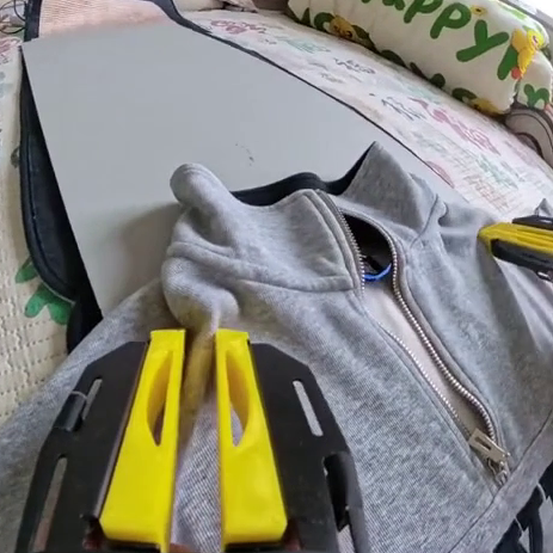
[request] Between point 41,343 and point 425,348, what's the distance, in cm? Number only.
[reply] 26.1
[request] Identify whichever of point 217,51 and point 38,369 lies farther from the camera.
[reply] point 217,51
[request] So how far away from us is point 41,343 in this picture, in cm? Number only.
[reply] 17.2
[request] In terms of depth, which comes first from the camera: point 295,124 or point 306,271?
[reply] point 306,271
